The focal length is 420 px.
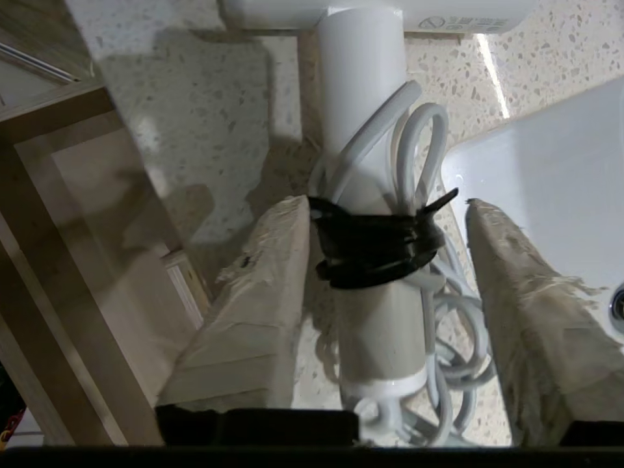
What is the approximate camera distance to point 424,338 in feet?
0.51

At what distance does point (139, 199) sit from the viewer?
67.5cm

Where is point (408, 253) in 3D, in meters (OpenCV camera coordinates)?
(0.035, 0.007, 0.147)

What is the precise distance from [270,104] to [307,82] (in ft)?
0.06

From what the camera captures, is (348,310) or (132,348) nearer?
(348,310)

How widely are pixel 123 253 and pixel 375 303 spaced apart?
60.9 cm

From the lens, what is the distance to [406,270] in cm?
14.9

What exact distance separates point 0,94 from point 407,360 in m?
1.02

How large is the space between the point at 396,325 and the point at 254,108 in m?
0.11

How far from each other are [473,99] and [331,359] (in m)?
0.14

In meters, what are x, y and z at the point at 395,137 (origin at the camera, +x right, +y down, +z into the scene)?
(0.031, -0.036, 0.155)

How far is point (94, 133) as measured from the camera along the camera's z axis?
2.156 feet

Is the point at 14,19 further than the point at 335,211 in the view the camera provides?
Yes

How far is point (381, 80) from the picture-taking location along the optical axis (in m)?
0.15

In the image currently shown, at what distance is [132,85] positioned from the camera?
0.571ft

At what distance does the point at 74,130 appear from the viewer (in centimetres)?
65.5

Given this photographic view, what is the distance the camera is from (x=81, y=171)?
0.66 meters

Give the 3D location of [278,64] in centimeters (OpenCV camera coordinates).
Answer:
(-1.4, -7.4, 18.3)

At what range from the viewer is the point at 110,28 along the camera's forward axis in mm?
171

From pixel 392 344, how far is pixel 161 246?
23.72 inches

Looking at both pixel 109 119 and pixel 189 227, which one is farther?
pixel 109 119
